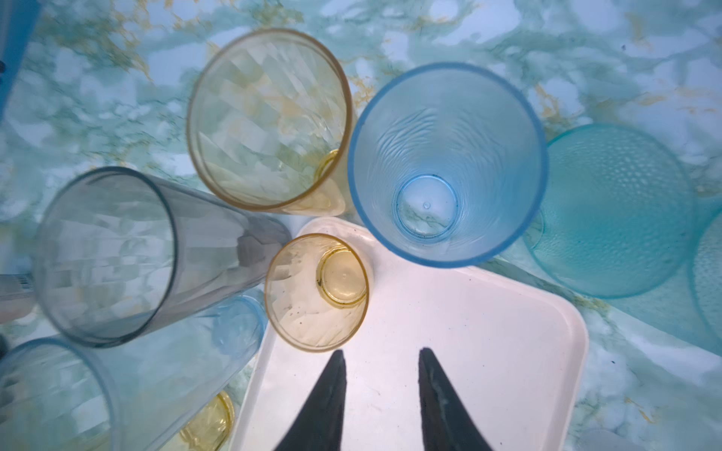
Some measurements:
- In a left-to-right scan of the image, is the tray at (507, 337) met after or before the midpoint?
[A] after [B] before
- [A]
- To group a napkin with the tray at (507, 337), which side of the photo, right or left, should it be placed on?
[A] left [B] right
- [B]
